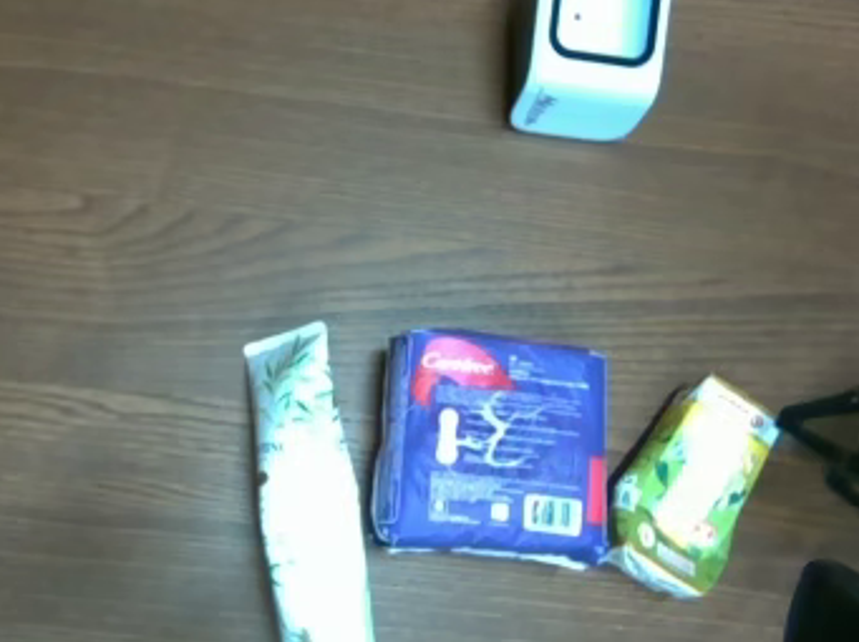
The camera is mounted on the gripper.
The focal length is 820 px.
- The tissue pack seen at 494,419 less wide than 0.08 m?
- nope
